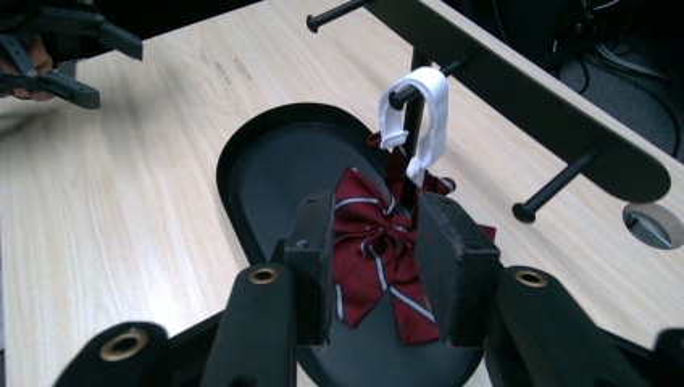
Question: Between the spot at pixel x=549, y=121 and the white hook located at x=437, y=115, how far is it? Give it in cm. Digits only.
Answer: 4.4

Question: camera to the white hook located at x=437, y=115 distance pls
Give it in cm. Digits only.
Answer: 15.5

Question: What is the true 3D distance from the spot at pixel x=494, y=49 to the spot at pixel x=492, y=115? Give it in cm. Digits only.
Answer: 12.4

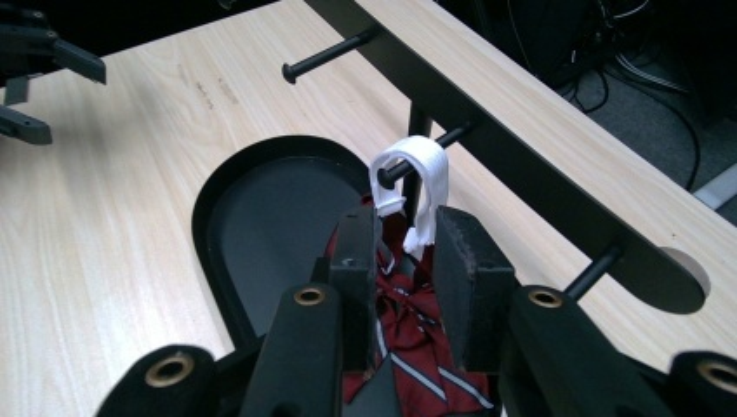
Question: Between the spot at pixel x=383, y=134 and the free peg located at x=325, y=58, how far is it? Give it in cm. Digits only.
Answer: 23.1

Question: camera to the spot at pixel x=115, y=346 distance pls
Give it in cm. Digits only.
Answer: 27.6

Question: What is the true 3D distance from the spot at pixel x=110, y=80 to the spot at pixel x=715, y=112? Give it in cm. Digits only.
Answer: 154.0

